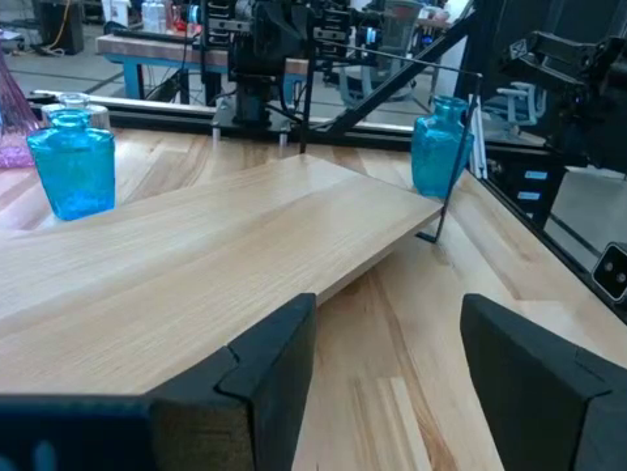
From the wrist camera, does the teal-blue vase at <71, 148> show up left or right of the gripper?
left
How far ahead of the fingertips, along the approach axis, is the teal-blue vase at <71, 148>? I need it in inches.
11.1 inches
